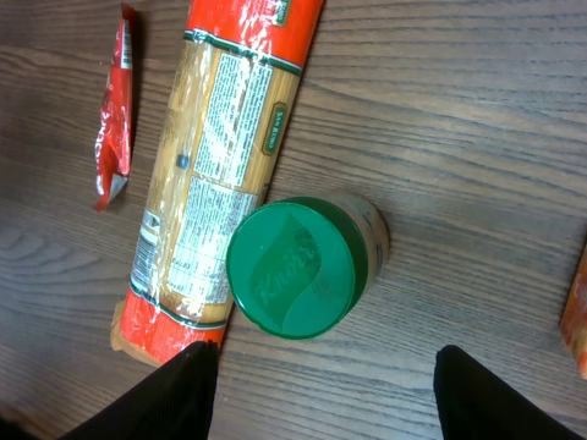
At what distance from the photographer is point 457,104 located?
0.220 m

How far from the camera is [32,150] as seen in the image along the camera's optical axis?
0.366m

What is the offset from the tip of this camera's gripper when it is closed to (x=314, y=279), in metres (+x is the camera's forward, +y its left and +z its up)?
(0.084, -0.002, 0.008)

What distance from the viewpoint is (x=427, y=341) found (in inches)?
9.59

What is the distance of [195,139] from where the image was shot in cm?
25.2

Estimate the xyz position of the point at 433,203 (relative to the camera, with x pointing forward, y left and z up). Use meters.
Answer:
(0.232, -0.084, 0.010)

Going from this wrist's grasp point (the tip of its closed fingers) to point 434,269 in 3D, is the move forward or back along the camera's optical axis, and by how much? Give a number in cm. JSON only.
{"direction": "forward", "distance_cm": 14.2}

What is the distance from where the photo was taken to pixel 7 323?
0.410m

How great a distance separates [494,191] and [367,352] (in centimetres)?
13.1

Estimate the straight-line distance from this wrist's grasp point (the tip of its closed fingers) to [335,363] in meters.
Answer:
0.189

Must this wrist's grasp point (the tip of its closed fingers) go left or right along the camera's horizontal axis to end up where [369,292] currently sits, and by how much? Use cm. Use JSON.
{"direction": "right", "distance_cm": 4.2}

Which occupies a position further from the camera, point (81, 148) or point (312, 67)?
point (81, 148)

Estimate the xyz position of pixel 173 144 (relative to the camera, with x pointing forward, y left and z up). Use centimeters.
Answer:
(26.3, 7.7, 4.9)

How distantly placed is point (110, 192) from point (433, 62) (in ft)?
0.816

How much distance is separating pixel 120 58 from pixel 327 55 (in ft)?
0.482

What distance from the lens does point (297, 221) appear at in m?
0.178

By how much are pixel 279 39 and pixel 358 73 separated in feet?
0.169

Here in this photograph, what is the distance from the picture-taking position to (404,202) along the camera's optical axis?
23.9cm

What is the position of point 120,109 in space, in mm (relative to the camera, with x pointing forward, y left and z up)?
(302, 126, 82)

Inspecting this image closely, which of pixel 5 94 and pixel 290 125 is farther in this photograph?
pixel 5 94

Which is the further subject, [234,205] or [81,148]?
[81,148]

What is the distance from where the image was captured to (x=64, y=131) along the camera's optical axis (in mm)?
348

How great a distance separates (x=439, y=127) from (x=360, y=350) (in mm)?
152

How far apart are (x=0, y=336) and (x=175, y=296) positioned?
0.261 meters

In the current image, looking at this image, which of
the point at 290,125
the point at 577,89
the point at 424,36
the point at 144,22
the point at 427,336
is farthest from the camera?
the point at 144,22

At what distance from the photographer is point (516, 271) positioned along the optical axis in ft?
0.713

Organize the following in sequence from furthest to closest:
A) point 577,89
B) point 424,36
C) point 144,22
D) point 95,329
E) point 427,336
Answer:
1. point 95,329
2. point 144,22
3. point 427,336
4. point 424,36
5. point 577,89
